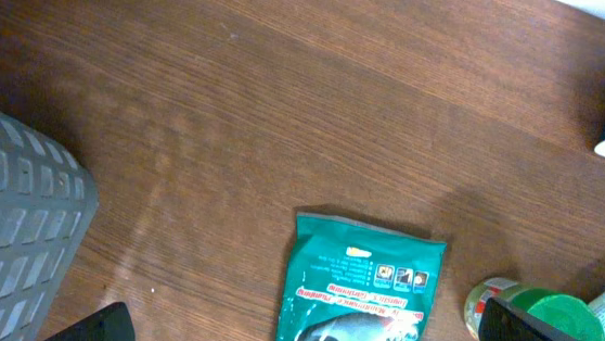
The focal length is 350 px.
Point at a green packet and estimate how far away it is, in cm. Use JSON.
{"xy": [364, 269], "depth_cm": 31.4}
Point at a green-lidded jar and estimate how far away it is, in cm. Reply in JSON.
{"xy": [554, 307], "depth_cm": 25.9}
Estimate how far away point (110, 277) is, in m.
0.326
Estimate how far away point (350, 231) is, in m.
0.323
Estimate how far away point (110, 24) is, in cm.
34.8
